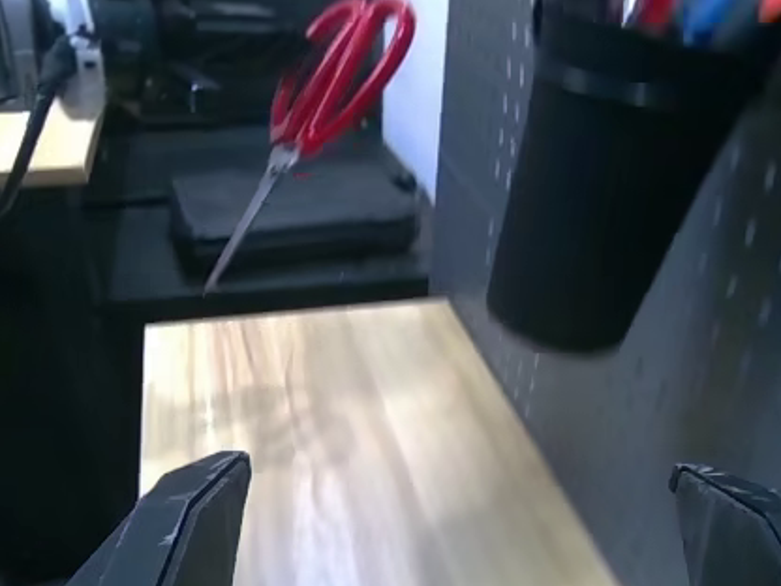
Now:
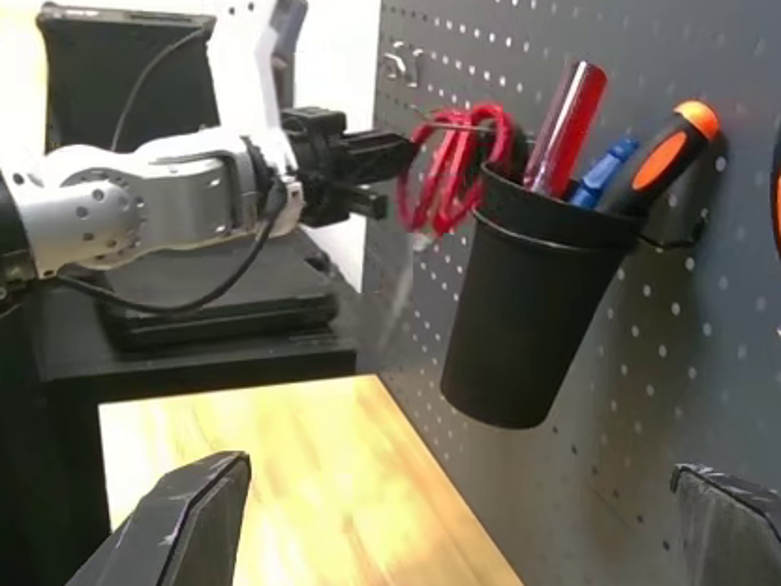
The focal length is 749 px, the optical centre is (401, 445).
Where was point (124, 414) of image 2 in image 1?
[171, 340]
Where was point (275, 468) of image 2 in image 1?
[323, 400]
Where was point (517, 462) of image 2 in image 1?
[594, 403]
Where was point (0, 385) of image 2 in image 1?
[51, 305]
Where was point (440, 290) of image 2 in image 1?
hidden
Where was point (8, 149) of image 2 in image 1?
hidden
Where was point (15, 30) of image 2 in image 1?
out of view
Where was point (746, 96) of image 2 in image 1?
out of view
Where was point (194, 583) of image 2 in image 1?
on the gripper
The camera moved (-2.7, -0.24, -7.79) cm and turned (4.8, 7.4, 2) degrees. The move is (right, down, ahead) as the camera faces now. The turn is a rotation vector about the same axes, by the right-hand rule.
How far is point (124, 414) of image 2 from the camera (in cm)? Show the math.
Match in image 1: (171, 340)
Lens distortion: small
Corrected for the turn = (171, 340) rotated by (-4.8, -7.4, -2) degrees = (60, 410)
Disparity in x = 60 - 124 = -64 px
Pixels from centre = 60 - 401 = -341 px
Depth = (focal length * move right - pixels from centre * move ahead) / disparity = (749 * (-2.7) - (-341) * (-7.79)) / (-64) = (-2022.3 - 2656.39) / (-64) = -4678.69 / (-64) = 73.1 cm
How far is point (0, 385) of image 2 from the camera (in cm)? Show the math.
Match in image 1: (51, 305)
Lens distortion: small
Corrected for the turn = (51, 305) rotated by (-4.8, -7.4, -2) degrees = (-74, 376)
Disparity in x = -74 - 0 = -74 px
Pixels from centre = -74 - 401 = -475 px
Depth = (focal length * move right - pixels from centre * move ahead) / disparity = (749 * (-2.7) - (-475) * (-7.79)) / (-74) = (-2022.3 - 3700.25) / (-74) = -5722.55 / (-74) = 77.3 cm
